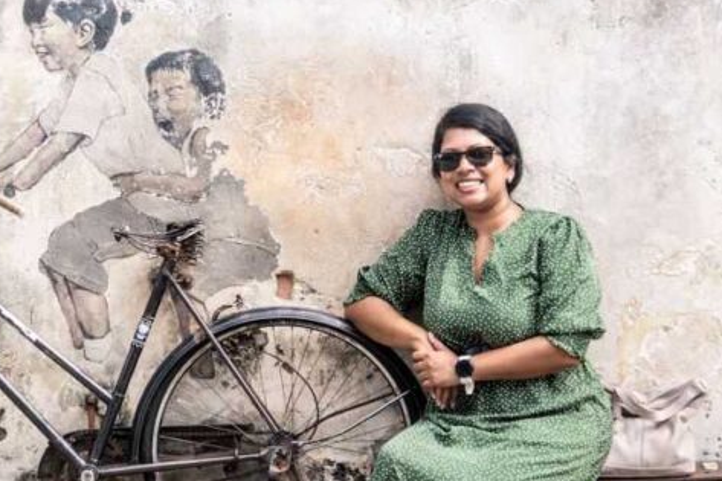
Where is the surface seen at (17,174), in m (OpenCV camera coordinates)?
(-1.18, -0.22, 4.35)

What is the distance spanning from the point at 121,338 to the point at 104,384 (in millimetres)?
172

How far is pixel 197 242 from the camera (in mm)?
4264

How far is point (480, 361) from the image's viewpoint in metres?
4.09

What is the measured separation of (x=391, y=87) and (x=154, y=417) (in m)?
1.37

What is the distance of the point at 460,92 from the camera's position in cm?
438

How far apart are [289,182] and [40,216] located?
2.83ft

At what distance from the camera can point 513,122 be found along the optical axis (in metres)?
4.40

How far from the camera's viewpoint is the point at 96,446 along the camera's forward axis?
14.2 ft

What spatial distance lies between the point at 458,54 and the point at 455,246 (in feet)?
2.18

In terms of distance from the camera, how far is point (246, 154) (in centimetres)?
438

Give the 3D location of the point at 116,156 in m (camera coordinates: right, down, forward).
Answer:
(-0.84, -0.29, 4.36)

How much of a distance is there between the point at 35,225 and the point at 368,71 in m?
1.26

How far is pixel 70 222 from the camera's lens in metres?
4.38

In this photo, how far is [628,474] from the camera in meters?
4.30

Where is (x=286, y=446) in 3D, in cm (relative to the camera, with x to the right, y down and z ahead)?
(-25, 70, 436)

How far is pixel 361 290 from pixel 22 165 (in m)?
1.23

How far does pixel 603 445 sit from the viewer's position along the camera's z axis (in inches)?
164
